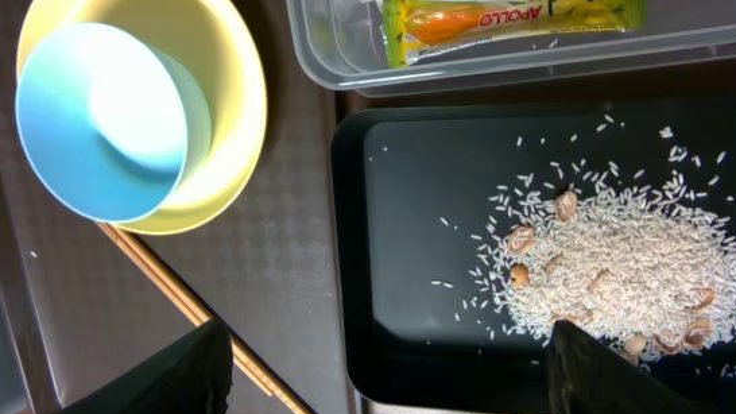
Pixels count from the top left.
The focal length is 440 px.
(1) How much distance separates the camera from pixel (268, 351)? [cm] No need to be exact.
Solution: 34 centimetres
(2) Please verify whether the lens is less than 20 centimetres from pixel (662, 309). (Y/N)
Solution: N
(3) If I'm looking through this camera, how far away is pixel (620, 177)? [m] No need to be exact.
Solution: 0.25 metres
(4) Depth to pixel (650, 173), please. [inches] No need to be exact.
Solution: 10 inches
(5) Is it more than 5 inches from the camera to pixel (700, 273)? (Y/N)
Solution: Y
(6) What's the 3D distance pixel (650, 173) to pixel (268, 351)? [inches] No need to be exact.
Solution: 11 inches
